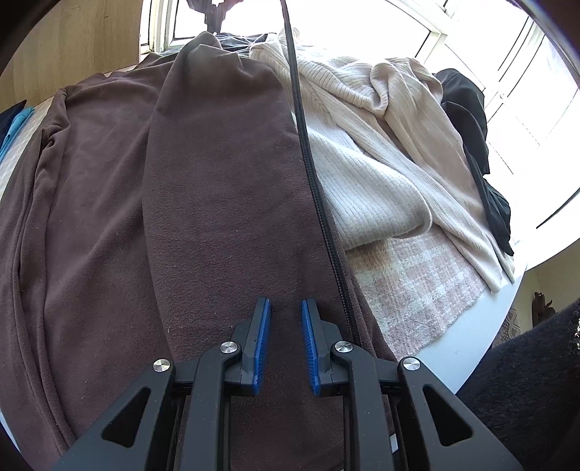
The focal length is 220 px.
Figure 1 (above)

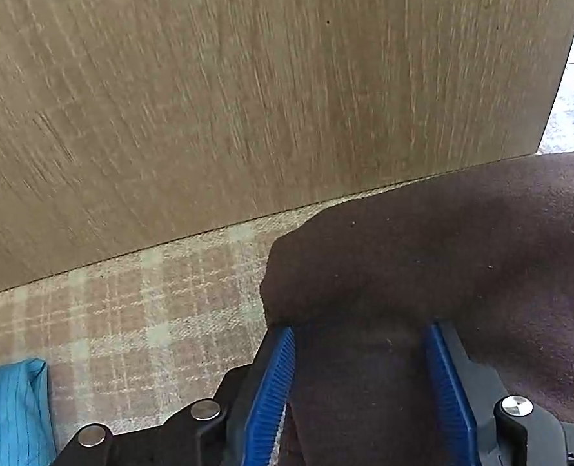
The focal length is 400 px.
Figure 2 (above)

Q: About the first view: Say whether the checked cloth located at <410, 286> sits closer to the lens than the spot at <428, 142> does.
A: yes
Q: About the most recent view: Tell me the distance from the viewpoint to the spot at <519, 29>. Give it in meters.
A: Maybe 0.116 metres.
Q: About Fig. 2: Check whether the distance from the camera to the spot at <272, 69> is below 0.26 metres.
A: yes
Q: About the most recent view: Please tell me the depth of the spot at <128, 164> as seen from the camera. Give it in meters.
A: Its depth is about 0.143 metres.
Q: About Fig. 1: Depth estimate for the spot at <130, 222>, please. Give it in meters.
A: I'd say 0.149 metres.
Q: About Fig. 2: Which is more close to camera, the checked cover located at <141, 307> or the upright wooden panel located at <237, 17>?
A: The upright wooden panel, I think.
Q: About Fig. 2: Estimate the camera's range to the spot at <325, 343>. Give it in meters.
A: 0.116 metres, roughly.
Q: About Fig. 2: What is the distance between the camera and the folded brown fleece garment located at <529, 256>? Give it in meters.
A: Looks like 0.106 metres.
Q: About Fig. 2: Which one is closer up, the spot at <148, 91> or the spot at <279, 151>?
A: the spot at <148, 91>
